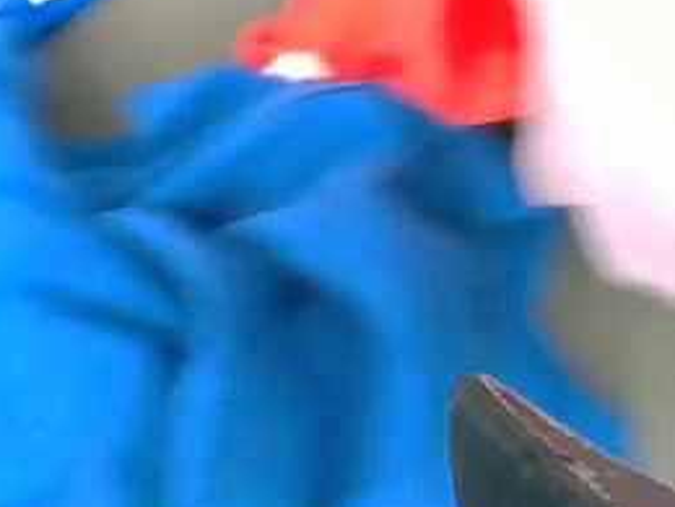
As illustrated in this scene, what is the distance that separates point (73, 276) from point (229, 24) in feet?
0.33

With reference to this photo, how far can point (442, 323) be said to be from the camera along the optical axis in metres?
0.27

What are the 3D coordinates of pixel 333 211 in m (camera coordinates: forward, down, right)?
(0.274, -0.011, -0.002)

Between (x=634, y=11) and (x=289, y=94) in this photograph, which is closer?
(x=634, y=11)

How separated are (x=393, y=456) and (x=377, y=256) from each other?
0.181 ft

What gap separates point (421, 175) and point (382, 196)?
0.060ft

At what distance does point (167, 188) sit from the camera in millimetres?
297

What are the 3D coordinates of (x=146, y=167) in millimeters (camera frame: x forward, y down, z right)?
(313, -27, -60)

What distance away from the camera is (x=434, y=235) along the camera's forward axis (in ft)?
0.92

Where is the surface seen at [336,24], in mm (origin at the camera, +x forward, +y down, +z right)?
(315, -70, -1)

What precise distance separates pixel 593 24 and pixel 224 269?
120mm

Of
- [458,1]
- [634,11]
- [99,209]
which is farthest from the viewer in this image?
[99,209]

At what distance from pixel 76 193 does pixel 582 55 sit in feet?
0.52

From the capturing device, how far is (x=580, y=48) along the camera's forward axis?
212mm

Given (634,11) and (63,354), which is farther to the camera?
(63,354)

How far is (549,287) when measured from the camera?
0.31m

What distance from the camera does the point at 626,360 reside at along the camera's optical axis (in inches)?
11.93

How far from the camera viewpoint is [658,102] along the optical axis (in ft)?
0.67

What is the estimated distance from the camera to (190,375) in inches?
11.43

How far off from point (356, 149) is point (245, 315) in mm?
56

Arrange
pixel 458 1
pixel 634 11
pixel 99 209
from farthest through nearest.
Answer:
pixel 99 209, pixel 458 1, pixel 634 11

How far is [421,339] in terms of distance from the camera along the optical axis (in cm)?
27.5

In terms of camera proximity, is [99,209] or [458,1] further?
[99,209]
